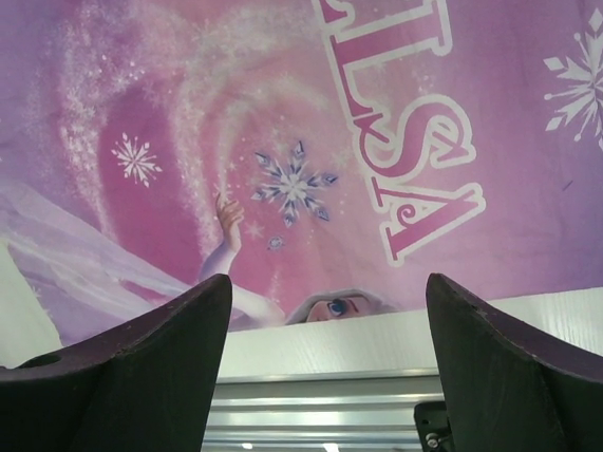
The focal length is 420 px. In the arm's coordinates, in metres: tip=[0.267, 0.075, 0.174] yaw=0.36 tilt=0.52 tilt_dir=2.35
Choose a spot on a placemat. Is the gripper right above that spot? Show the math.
Placemat: at (317, 93)
Going straight down, the gripper lands at: (381, 165)
Gap right in the image ~ -0.045 m
Gap up in the image ~ 0.048 m
Image right, in the arm's axes = (cos(yaw), sin(yaw)) = (cos(0.36), sin(0.36)) = (0.936, 0.352)
Image up, in the arm's axes = (-sin(yaw), cos(yaw)) = (-0.352, 0.936)
Move = gap right * image right + gap up * image up = -0.045 * (0.936, 0.352) + 0.048 * (-0.352, 0.936) = (-0.059, 0.029) m
Target = tip + move = (0.267, 0.075) + (-0.059, 0.029) = (0.208, 0.104) m
Length of the move = sqrt((-0.059)**2 + 0.029**2) = 0.066 m
Lined up (within 0.02 m)? 0.066 >= 0.02, so no
